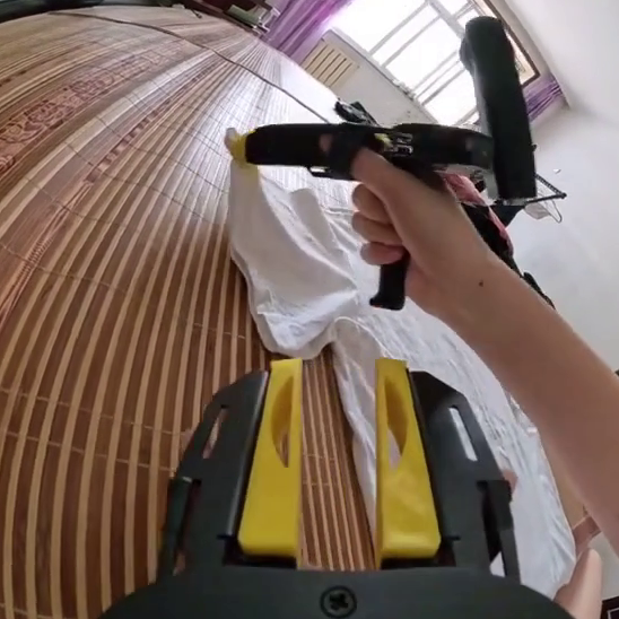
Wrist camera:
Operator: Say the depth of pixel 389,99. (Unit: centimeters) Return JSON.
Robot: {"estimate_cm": 358.8}
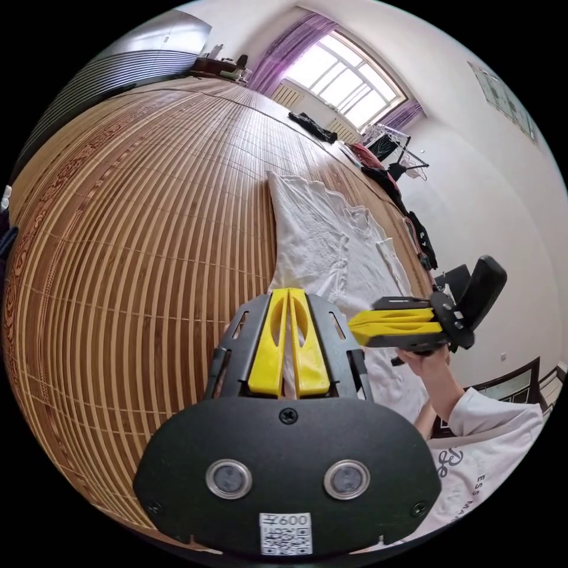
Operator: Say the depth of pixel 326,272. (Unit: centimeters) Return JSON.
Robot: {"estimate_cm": 32.7}
